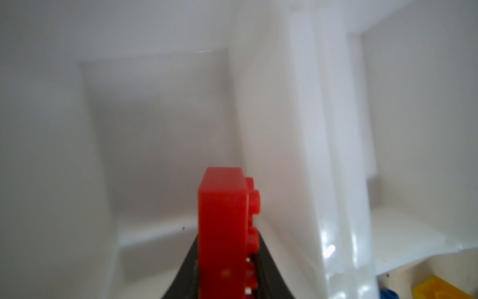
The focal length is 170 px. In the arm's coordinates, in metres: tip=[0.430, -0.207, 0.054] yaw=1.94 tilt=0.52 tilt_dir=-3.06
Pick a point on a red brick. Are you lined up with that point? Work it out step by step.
Red brick: pixel (222, 220)
Where the gripper would land: (229, 242)
Gap right in the image ≈ -0.008 m
Gap up in the image ≈ 0.023 m
Image right, in the arm's axes = (cos(yaw), sin(yaw)) = (cos(1.94), sin(1.94)) = (-0.361, 0.933)
Image up, in the arm's axes = (-sin(yaw), cos(yaw)) = (-0.933, -0.361)
Move = gap right × image right + gap up × image up = -0.008 × (-0.361, 0.933) + 0.023 × (-0.933, -0.361) = (-0.019, -0.016) m
Goal = tip + move = (0.430, -0.207) + (-0.019, -0.016) = (0.411, -0.223) m
Distance to move = √((-0.019)² + (-0.016)²) = 0.025 m
Lined up (within 0.02 m)? 0.025 ≥ 0.02, so no
